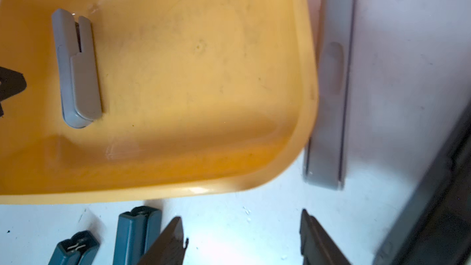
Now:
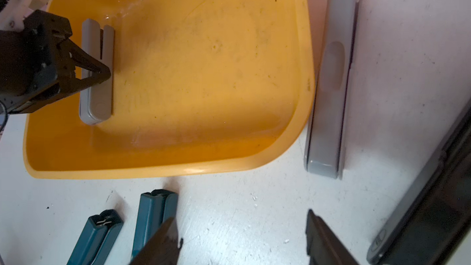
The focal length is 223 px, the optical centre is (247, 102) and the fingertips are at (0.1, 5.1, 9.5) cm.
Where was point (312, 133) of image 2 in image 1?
[311, 141]
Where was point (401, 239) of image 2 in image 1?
[410, 254]
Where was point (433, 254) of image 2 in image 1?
out of view
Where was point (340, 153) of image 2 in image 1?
[342, 162]
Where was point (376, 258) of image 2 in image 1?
out of view
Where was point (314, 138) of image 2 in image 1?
[313, 146]
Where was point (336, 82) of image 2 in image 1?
[335, 86]
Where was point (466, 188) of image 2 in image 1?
out of view
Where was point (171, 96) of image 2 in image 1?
[150, 102]
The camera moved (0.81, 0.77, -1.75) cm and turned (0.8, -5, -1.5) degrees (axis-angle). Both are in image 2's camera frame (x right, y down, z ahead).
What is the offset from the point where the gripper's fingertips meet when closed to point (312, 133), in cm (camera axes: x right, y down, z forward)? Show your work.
In image 1: (311, 141)
Lens distortion: small
With the camera's turn undone = (311, 141) rotated by (-0.8, 5, 1.5) degrees = (332, 147)
Parallax in x = 332 - 312 = 20 px
Pixels from centre = 332 - 247 = 85 px
Depth = (focal length * move right - pixels from centre * move ahead) / parallax = (223 * 0.81 - 85 * (-1.75)) / 20 = (180.63 - (-148.75)) / 20 = 329.38 / 20 = 16.5 cm
Right of the camera ~ 4.8 cm
Down from the camera ~ 2.1 cm
Offset = (right, down, depth) - fingertips = (4.8, 2.1, 16.5) - (0.1, 5.1, 9.5) = (4.7, -3.0, 7.0) cm
Would closing now pinch that exact spot? no
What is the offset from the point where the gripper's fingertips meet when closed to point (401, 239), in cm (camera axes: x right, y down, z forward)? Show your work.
In image 1: (410, 254)
Lens distortion: small
With the camera's turn undone = (410, 254) rotated by (-0.8, 5, 1.5) degrees = (439, 275)
Parallax in x = 439 - 401 = 38 px
Pixels from centre = 439 - 247 = 192 px
Depth = (focal length * move right - pixels from centre * move ahead) / parallax = (223 * 0.81 - 192 * (-1.75)) / 38 = (180.63 - (-336)) / 38 = 516.63 / 38 = 13.6 cm
Right of the camera ~ 9.4 cm
Down from the camera ~ 7.8 cm
Offset = (right, down, depth) - fingertips = (9.4, 7.8, 13.6) - (0.1, 5.1, 9.5) = (9.3, 2.7, 4.1) cm
Would closing now pinch that exact spot? no
